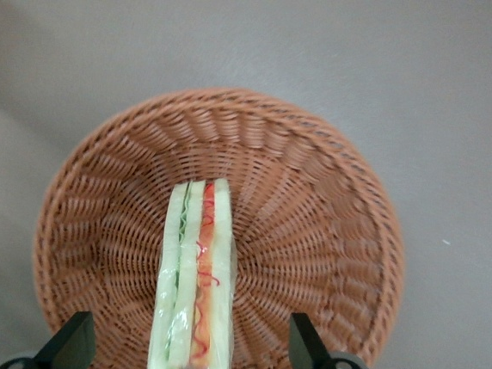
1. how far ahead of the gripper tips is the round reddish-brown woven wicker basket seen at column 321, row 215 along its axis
13.2 cm
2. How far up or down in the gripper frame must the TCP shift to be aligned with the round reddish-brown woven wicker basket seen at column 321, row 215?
2.7 cm up
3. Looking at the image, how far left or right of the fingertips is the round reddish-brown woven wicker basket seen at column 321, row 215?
10.2 cm right
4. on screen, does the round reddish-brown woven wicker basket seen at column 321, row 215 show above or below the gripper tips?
above
